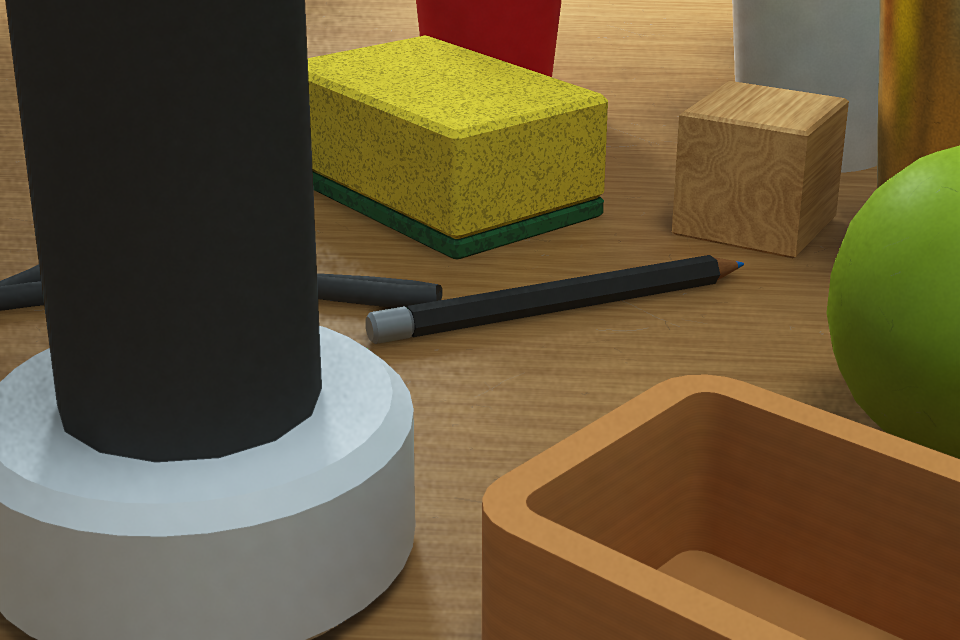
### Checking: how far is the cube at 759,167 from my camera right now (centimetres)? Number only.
44.2

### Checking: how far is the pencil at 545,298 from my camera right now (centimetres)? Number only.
40.7

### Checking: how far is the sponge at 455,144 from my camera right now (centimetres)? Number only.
43.0

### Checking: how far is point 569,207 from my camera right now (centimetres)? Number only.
46.9

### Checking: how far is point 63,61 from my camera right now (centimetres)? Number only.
24.3

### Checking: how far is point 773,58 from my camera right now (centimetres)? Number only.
50.4

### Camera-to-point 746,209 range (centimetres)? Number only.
44.9

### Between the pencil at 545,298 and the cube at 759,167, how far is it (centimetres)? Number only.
8.2

